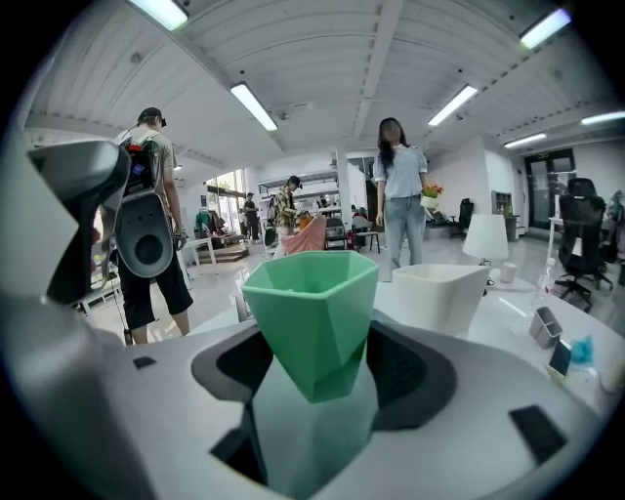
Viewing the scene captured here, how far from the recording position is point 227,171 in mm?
4129

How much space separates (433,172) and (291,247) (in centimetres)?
602.4

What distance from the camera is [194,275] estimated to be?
9.567 feet

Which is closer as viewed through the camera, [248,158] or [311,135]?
[311,135]

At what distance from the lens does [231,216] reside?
6129 millimetres

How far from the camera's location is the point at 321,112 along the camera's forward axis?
96.20 inches

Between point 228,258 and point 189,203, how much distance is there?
3229 mm

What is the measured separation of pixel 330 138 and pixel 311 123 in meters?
0.96

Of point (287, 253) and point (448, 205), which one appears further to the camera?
point (448, 205)

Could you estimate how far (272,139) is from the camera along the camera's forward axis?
3.05 meters

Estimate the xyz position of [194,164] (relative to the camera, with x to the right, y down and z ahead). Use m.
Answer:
(-3.638, -2.544, 3.358)

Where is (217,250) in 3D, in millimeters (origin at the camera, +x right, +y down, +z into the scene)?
(-3322, 66, 4470)

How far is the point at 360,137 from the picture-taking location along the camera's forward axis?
140.25 inches

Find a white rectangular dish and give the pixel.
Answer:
[440, 292]

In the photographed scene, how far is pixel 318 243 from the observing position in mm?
2343

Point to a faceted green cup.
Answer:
(313, 313)

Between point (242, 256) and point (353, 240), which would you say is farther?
point (242, 256)

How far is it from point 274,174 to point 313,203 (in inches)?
128.65

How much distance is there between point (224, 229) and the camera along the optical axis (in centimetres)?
567.8
